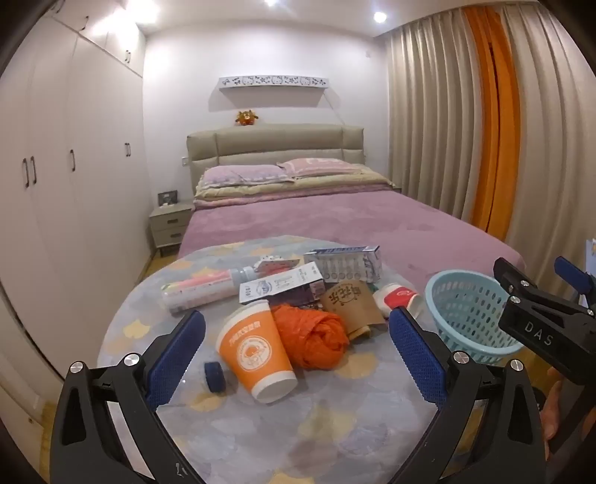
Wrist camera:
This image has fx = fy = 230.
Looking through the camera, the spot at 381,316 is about 303 mm away.
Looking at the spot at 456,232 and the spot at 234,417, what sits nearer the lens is the spot at 234,417.
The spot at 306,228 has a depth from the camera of 1141 mm.
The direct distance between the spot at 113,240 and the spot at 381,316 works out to 1618 mm.
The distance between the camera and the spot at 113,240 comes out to 1172 mm.
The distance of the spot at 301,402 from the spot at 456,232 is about 1252 mm.
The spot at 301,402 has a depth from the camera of 222 mm.
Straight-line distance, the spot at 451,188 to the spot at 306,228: 1575 mm.
